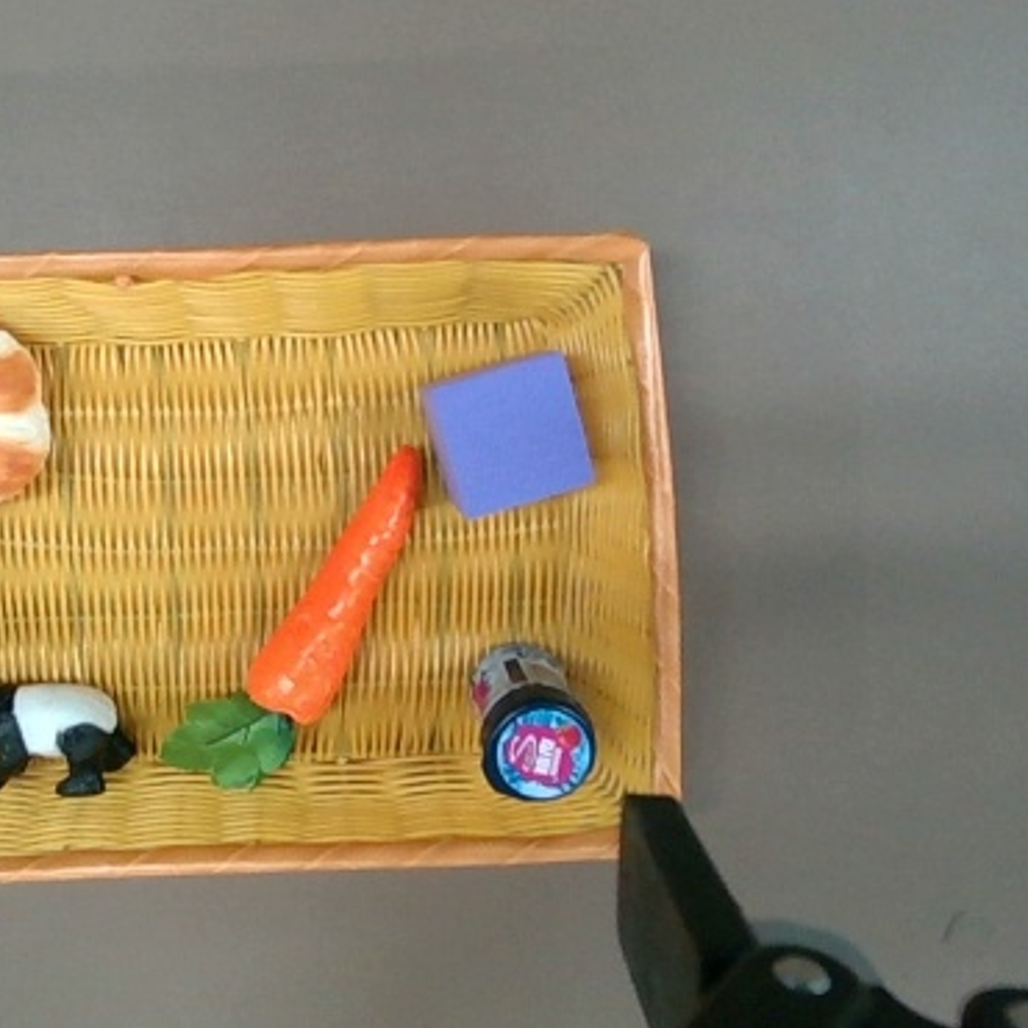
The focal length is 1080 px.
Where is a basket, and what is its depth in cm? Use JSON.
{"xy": [229, 384], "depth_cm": 53.1}
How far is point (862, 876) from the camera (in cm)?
56.4
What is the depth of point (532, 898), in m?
0.561
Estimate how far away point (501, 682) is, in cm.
49.9
